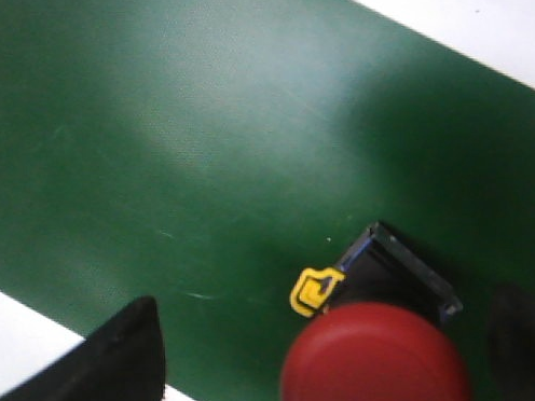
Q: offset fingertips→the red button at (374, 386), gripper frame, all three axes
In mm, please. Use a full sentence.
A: For the jaws to reach the red button at (374, 386), they need to travel 8 millimetres right, 4 millimetres down and 11 millimetres back.
